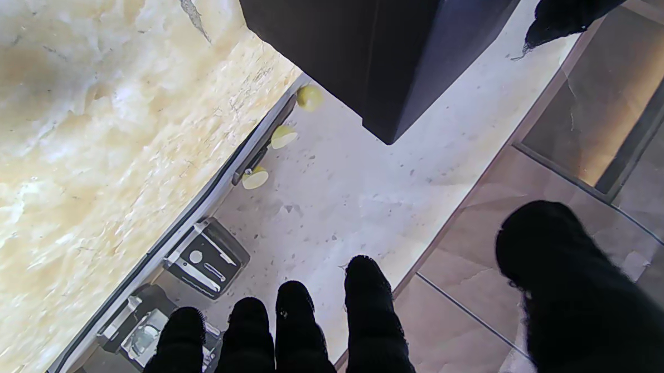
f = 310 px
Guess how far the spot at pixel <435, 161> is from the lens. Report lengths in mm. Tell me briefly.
458 millimeters from the camera.
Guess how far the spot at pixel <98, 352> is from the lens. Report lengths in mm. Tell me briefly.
420 millimeters from the camera.
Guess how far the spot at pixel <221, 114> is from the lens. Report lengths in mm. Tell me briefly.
352 millimeters from the camera.
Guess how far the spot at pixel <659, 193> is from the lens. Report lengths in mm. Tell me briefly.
434 millimeters from the camera.
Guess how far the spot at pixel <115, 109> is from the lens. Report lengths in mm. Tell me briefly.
217 millimeters from the camera.
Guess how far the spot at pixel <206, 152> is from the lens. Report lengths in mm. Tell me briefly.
385 millimeters from the camera.
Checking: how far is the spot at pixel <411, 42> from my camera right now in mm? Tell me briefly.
About 157 millimeters from the camera.
